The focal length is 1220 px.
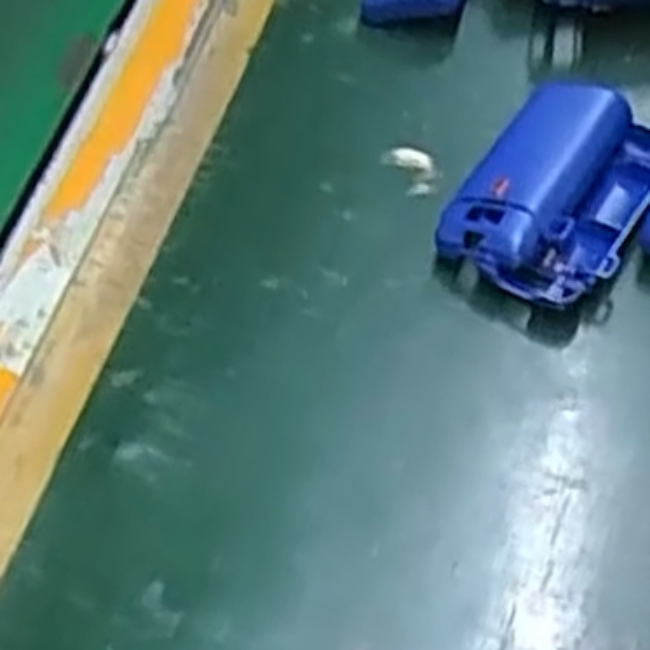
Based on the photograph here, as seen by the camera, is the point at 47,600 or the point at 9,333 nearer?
the point at 47,600

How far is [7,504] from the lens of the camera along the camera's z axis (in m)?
0.404

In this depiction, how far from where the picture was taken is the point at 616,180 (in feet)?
1.511

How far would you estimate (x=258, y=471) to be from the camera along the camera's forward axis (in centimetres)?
40.4

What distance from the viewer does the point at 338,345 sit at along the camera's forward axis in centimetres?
43.0

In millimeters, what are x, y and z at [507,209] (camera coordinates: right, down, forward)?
(65, -41, 429)

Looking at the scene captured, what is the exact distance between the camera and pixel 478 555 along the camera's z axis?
1.249 feet

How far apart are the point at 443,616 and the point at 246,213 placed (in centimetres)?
17.5

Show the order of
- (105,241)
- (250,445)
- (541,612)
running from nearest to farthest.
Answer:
(541,612)
(250,445)
(105,241)

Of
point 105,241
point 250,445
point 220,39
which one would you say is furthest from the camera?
point 220,39

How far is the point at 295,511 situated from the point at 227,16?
0.242 metres

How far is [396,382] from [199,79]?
0.172m

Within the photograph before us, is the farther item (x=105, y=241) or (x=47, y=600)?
(x=105, y=241)

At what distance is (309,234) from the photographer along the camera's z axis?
0.461 meters

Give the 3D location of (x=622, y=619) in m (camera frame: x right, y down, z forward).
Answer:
(0.090, 0.089, 0.364)

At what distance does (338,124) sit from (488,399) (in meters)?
0.144

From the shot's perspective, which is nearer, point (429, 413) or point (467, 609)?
point (467, 609)

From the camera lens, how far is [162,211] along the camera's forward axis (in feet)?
1.553

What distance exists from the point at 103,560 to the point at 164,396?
60 millimetres

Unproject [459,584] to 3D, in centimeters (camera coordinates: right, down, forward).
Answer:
(4.1, 7.9, 37.6)

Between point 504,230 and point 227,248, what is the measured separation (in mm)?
104

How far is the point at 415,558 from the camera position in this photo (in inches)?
15.07

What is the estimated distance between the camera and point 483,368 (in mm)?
420
